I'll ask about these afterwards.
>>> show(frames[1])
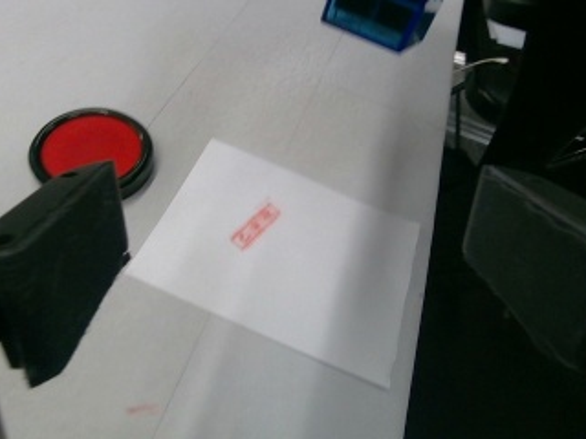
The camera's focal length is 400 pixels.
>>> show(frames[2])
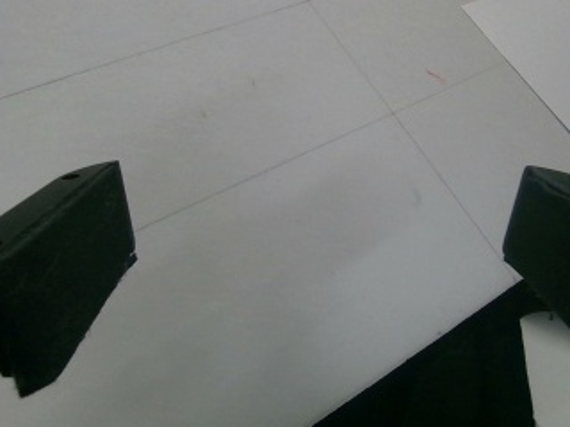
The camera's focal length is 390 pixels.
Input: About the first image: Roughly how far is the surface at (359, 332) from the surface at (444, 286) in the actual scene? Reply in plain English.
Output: roughly 0.066 m
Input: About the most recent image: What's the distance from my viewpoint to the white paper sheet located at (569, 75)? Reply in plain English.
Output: Somewhere near 0.240 m.
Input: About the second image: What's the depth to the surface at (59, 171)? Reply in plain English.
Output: It's 0.180 m away.
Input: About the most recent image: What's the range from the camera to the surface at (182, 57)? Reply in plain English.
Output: That's 0.212 m.
